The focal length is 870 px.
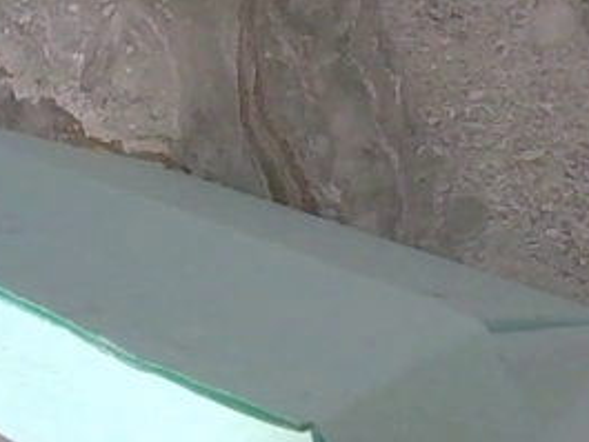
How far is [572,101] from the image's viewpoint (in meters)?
0.209

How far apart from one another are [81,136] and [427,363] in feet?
0.722

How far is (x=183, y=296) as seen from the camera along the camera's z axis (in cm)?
11.5

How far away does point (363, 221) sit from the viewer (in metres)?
0.238

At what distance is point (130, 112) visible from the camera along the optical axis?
0.949 feet

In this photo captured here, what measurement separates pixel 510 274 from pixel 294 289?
109 mm

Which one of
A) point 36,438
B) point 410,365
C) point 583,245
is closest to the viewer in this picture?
point 410,365

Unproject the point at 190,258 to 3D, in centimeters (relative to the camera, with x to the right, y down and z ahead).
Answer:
(-1.4, 0.5, 12.7)

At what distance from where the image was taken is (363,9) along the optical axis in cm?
24.6

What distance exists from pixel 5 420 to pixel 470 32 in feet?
0.479

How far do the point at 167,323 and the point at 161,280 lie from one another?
1.4 cm

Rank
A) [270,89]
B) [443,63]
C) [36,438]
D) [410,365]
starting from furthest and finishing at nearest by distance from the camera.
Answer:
[270,89] > [443,63] > [36,438] > [410,365]

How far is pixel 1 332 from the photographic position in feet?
0.478

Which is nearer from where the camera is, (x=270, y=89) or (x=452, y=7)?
(x=452, y=7)

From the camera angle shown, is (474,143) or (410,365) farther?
(474,143)

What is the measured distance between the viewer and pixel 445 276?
7.71 inches

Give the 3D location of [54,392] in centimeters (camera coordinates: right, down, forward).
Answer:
(-3.6, 2.6, 14.1)

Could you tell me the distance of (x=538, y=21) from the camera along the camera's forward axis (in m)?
0.216

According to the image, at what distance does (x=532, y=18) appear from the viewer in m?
0.217

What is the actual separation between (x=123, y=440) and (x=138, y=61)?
179mm

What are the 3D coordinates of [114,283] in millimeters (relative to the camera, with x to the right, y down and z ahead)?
(-23, 8, 118)

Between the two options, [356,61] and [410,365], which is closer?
[410,365]

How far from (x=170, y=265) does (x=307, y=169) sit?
128 millimetres
